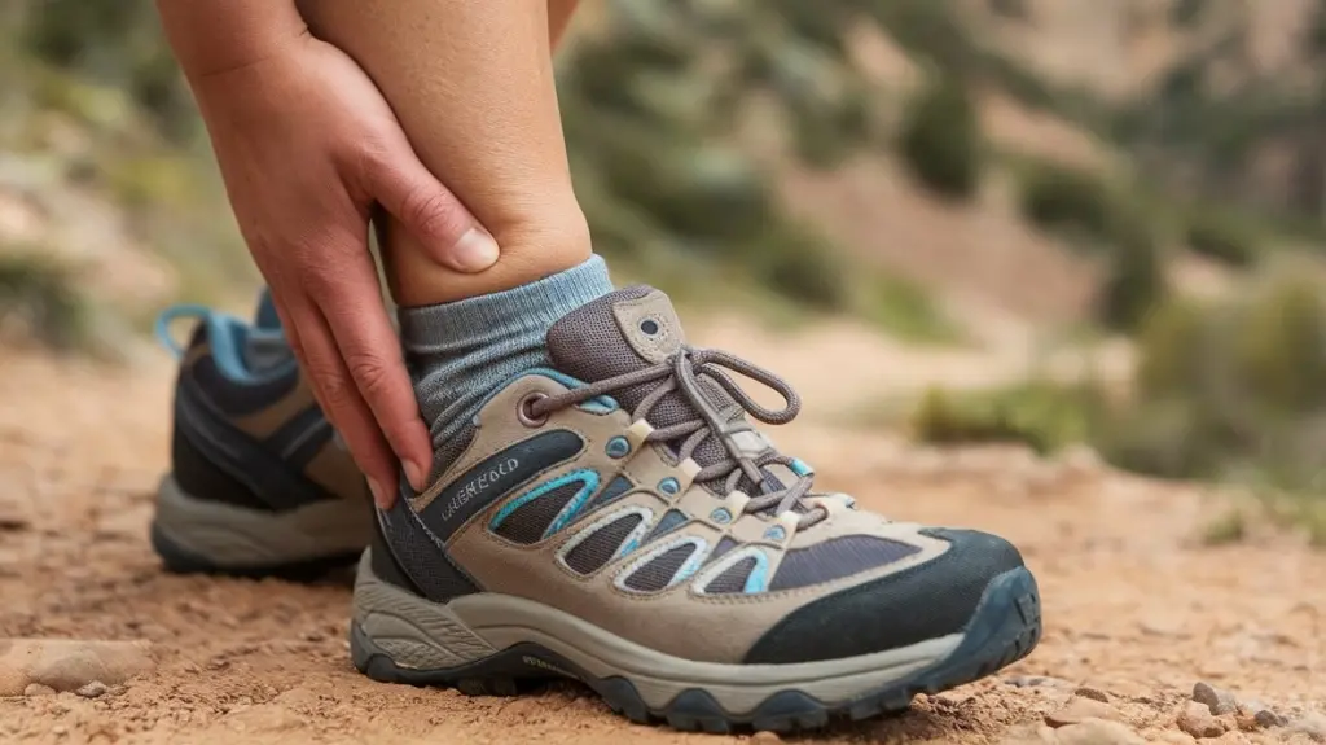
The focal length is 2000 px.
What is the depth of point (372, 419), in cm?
87.9
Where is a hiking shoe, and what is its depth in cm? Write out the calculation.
Location: (674, 553)
Endpoints: (387, 511), (1040, 622)
Apparent size = sqrt((1040 - 387)**2 + (622 - 511)**2) = 662 px
True size ~ 26.9 cm
Distance from the camera = focal length * true size / apparent size = 2000 * 26.9 / 662 = 81.3 cm
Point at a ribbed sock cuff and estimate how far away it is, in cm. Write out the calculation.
Location: (506, 307)
Endpoints: (400, 334), (610, 281)
Apparent size = sqrt((610 - 400)**2 + (334 - 281)**2) = 217 px
True size ~ 9.2 cm
Distance from the camera = focal length * true size / apparent size = 2000 * 9.2 / 217 = 84.8 cm
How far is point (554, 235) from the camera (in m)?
0.85
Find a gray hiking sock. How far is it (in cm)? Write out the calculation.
Location: (484, 346)
Endpoints: (421, 402), (596, 255)
Apparent size = sqrt((596 - 421)**2 + (402 - 255)**2) = 229 px
True size ~ 9.7 cm
Distance from the camera = focal length * true size / apparent size = 2000 * 9.7 / 229 = 84.7 cm
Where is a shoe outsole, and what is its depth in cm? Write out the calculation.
Location: (780, 710)
Endpoints: (367, 674), (1030, 652)
Apparent size = sqrt((1030 - 367)**2 + (674 - 652)**2) = 663 px
True size ~ 25.4 cm
Distance from the camera = focal length * true size / apparent size = 2000 * 25.4 / 663 = 76.6 cm
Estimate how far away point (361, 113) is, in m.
0.83
